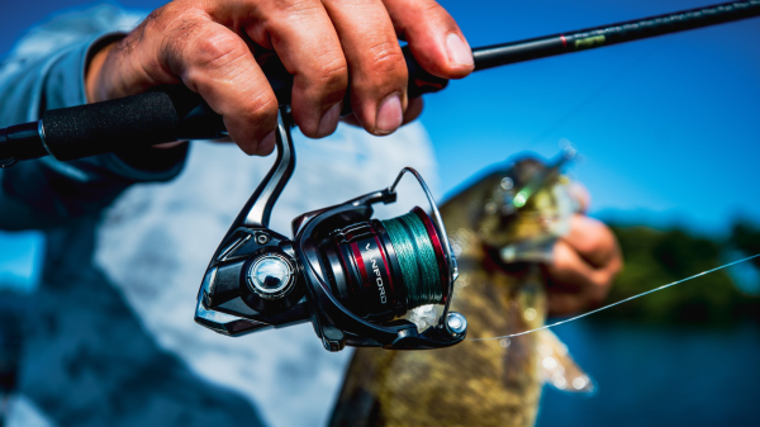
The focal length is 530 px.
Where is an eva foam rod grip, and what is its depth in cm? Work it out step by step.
Position in the image: (167, 117)
Endpoints: (46, 136), (441, 79)
Span in the image = sqrt((441 - 46)**2 + (136 - 79)**2) = 399 px
Real span ~ 19.4 cm
Depth = focal length * real span / span in the image = 530 * 19.4 / 399 = 25.8 cm
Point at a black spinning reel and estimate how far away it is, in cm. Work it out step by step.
Position in the image: (332, 270)
Endpoints: (213, 257), (454, 280)
Span in the image = sqrt((454 - 213)**2 + (280 - 257)**2) = 242 px
Real span ~ 10.4 cm
Depth = focal length * real span / span in the image = 530 * 10.4 / 242 = 22.8 cm
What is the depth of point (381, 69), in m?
0.248
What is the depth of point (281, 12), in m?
0.237
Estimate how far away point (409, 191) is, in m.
0.313
